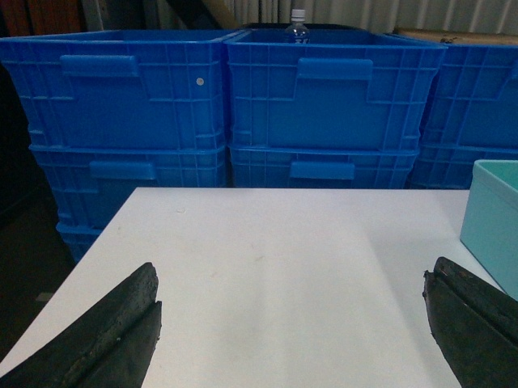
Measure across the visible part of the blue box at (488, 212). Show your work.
True size ≈ 13.0 cm
Edge pixels: (488, 160), (488, 274)
Size in the image = 274 - 160 = 114 px
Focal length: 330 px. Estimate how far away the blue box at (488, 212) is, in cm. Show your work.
Depth = focal length * true size / size in the image = 330 * 13.0 / 114 = 37.6 cm
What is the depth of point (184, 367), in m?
0.26
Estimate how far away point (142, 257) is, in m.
0.39
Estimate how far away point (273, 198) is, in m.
0.50
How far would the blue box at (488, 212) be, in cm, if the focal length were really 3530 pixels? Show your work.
Depth = focal length * true size / size in the image = 3530 * 13.0 / 114 = 402.5 cm
